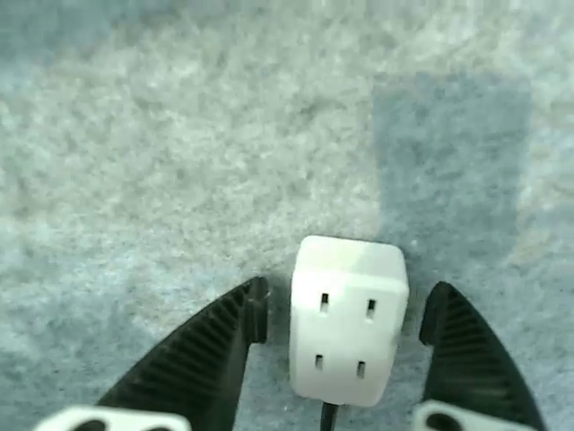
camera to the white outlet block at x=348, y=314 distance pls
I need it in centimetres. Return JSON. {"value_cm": 10.3}
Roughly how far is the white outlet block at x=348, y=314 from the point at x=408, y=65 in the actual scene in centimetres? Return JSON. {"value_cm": 6.3}
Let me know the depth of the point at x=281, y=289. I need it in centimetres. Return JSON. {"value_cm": 12.7}
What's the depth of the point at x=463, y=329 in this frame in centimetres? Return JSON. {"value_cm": 9.8}
